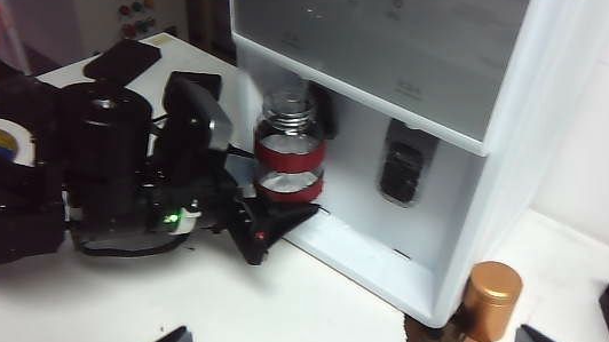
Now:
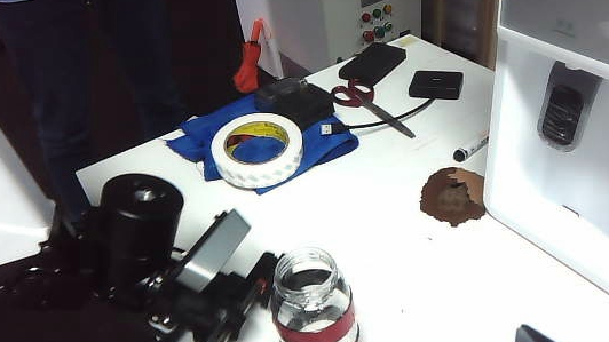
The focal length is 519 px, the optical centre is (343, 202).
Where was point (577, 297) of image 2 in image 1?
[331, 291]
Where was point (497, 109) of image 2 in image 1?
[244, 115]
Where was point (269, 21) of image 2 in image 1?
[6, 7]
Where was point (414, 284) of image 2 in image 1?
[174, 301]
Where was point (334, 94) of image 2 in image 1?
hidden
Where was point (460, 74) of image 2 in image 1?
[218, 77]
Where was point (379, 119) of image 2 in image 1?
hidden
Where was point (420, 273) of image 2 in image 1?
[180, 289]
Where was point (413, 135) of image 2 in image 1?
hidden
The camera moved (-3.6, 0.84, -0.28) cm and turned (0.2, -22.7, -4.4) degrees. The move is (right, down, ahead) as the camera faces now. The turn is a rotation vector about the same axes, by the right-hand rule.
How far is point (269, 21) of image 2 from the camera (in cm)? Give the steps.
In image 1: (6, 7)
Lens distortion: small
With the camera's turn undone = (6, 7) rotated by (-0.2, 22.7, 4.4) degrees = (262, 22)
Disparity in x = 262 - 269 = -7 px, too small to triangulate
Depth by eye ≈ 245.8 cm
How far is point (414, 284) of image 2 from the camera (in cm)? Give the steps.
In image 1: (174, 301)
Lens distortion: small
With the camera's turn undone = (174, 301) rotated by (-0.2, 22.7, 4.4) degrees = (378, 293)
Disparity in x = 378 - 414 = -36 px
Pixels from centre = 378 - 343 = 35 px
Depth = (focal length · move right - pixels from centre · move ahead) / disparity = (519 · (-3.6) - 35 · (-0.28)) / (-36) = (-1868.4 - (-9.8)) / (-36) = -1858.6 / (-36) = 51.6 cm
